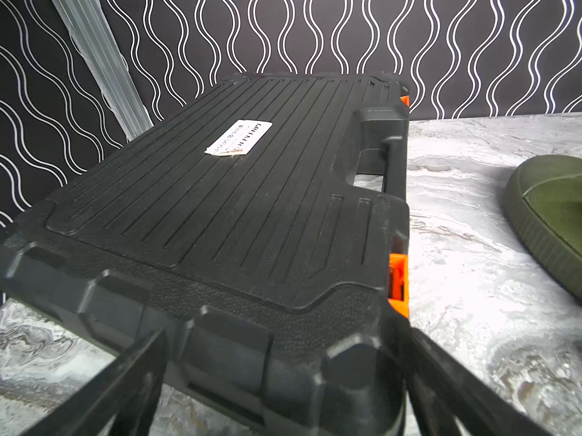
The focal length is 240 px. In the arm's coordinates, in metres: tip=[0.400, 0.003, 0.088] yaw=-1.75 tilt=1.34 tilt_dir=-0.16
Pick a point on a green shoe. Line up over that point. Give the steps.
Green shoe: at (567, 194)
Spot straight below the gripper: (285, 348)
Offset right in the image ≈ 0.224 m
Offset up in the image ≈ 0.116 m
Image right, in the arm's axes = (cos(yaw), sin(yaw)) = (cos(-1.75), sin(-1.75)) = (-0.178, -0.984)
Image up, in the arm's axes = (-sin(yaw), cos(yaw)) = (0.984, -0.178)
Move = offset right × image right + offset up × image up = 0.224 × (-0.178, -0.984) + 0.116 × (0.984, -0.178) = (0.074, -0.241) m
Target = tip + move = (0.400, 0.003) + (0.074, -0.241) = (0.474, -0.238) m
Length of the move = √(0.074² + (-0.241)²) = 0.252 m
Lined up to begin with (within 0.02 m)? 0.252 ≥ 0.02, so no
